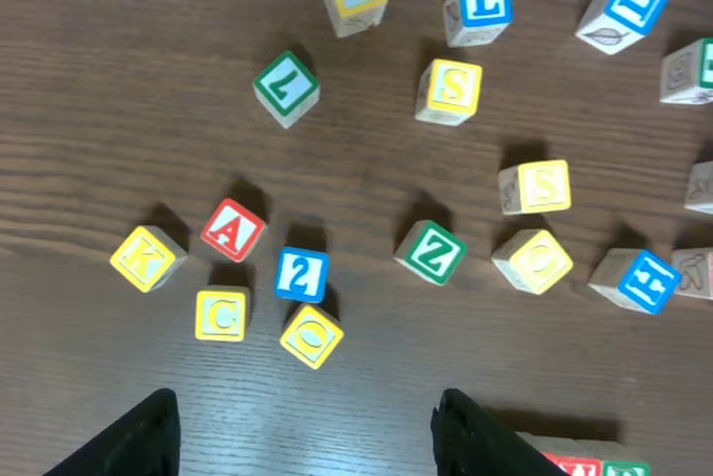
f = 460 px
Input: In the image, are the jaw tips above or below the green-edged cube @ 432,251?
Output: Below
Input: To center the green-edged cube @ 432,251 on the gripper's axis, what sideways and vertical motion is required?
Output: Right 7.9 cm, down 4.9 cm
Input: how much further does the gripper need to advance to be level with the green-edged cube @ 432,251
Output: 17.9 cm
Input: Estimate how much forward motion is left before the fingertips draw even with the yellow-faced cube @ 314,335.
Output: 15.8 cm
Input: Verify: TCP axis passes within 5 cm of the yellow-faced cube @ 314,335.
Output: No
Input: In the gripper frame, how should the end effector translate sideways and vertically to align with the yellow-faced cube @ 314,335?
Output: Right 0.8 cm, down 9.6 cm
